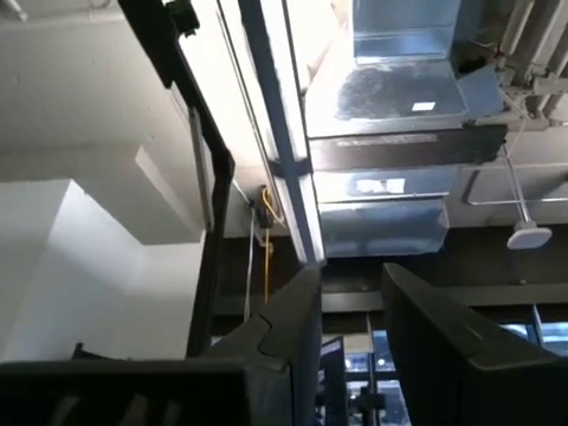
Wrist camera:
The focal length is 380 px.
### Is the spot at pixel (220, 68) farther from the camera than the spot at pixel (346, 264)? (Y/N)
N

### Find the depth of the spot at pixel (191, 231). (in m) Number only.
4.25

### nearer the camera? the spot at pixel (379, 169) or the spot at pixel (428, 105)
spot at pixel (428, 105)

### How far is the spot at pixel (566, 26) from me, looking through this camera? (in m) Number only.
1.87

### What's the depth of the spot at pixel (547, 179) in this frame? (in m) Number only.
3.33

